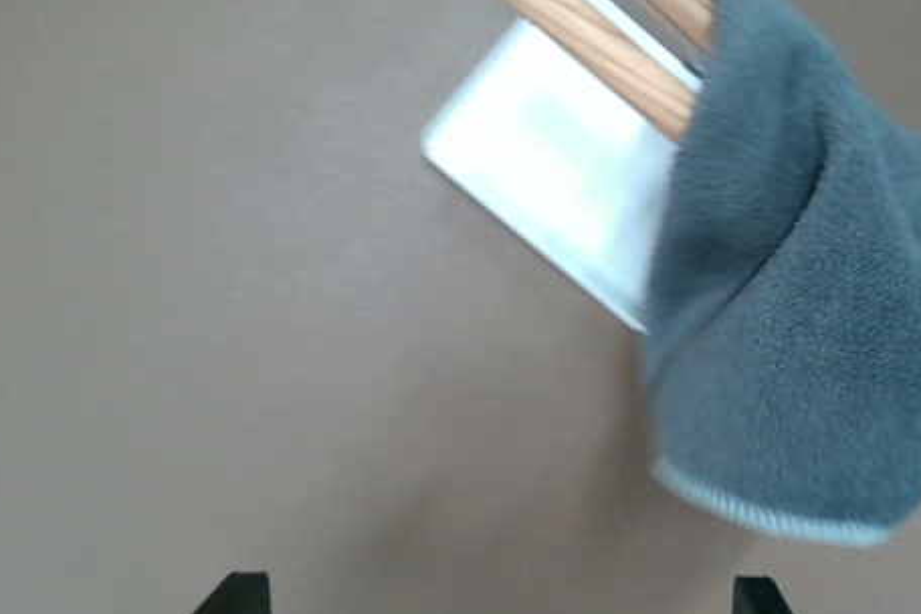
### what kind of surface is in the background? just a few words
a plain brownish-grey surface

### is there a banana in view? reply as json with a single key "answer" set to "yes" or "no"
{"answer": "no"}

### I'd like the distance from the camera to the point at (540, 156). (in inches)
The distance between the lens and the point at (540, 156) is 13.5 inches.

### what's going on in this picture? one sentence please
a blue-grey cloth with a light blue stitched edge hangs over a shiny, flat, pale object and some wooden pieces, above a plain brownish-grey surface, with two dark gripper tips at the bottom edge.

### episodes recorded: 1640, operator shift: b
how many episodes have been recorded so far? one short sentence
1640 episodes have been recorded so far.

### Would the tool's pointing direction hit within 2 inches of the point at (540, 156)?
No

